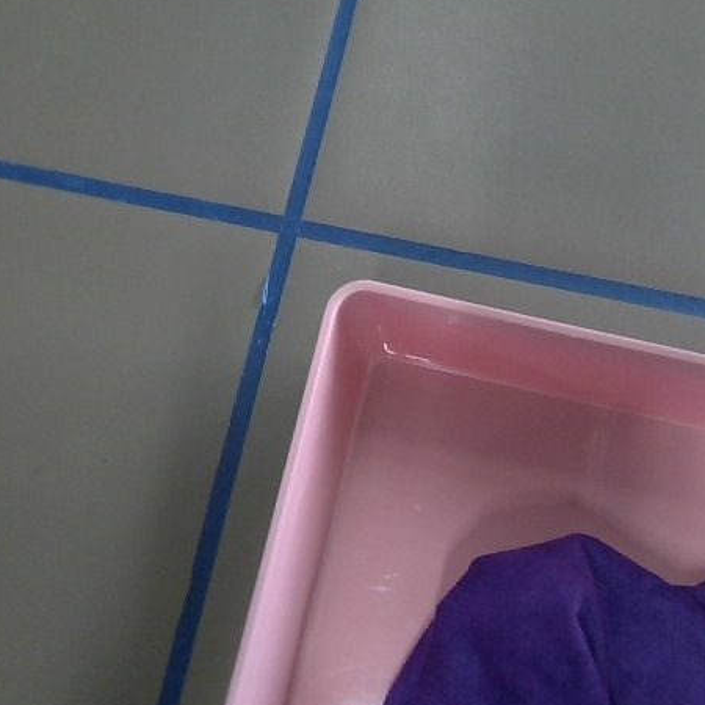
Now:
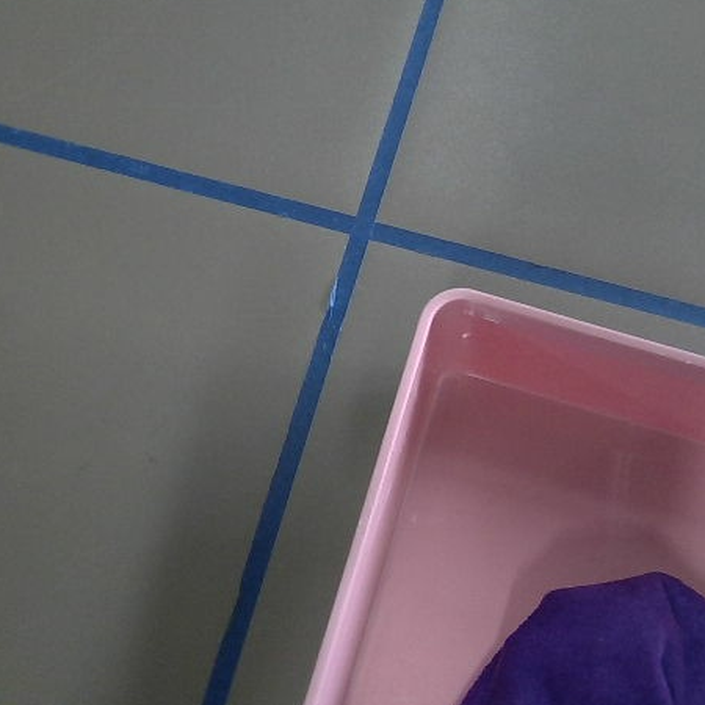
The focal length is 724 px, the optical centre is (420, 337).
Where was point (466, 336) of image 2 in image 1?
[380, 325]
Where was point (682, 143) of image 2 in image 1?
[591, 126]
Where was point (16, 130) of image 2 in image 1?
out of view
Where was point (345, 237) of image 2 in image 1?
[274, 236]
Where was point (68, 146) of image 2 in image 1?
[3, 165]
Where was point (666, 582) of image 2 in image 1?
[585, 541]
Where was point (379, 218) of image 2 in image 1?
[306, 216]
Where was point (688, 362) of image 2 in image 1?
[575, 337]
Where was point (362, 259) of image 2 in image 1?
[291, 256]
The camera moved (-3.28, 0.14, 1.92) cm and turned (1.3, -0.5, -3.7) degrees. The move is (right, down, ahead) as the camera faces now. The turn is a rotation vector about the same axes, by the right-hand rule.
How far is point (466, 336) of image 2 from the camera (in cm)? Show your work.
In image 1: (380, 325)
Lens distortion: small
Corrected for the turn = (380, 325) rotated by (-1.3, 0.5, 3.7) degrees = (387, 339)
Shift in x = 387 - 466 = -79 px
Pixels from centre = 387 - 420 = -33 px
Depth = (focal length × move right - pixels from centre × move ahead) / shift = (724 × (-3.28) - (-33) × 1.92) / (-79) = (-2374.72 - (-63.36)) / (-79) = -2311.36 / (-79) = 29.3 cm
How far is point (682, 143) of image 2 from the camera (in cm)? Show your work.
In image 1: (591, 126)
Lens distortion: small
Corrected for the turn = (591, 126) rotated by (-1.3, 0.5, 3.7) degrees = (609, 155)
Shift in x = 609 - 682 = -73 px
Pixels from centre = 609 - 420 = 189 px
Depth = (focal length × move right - pixels from centre × move ahead) / shift = (724 × (-3.28) - 189 × 1.92) / (-73) = (-2374.72 - 362.88) / (-73) = -2737.6 / (-73) = 37.5 cm
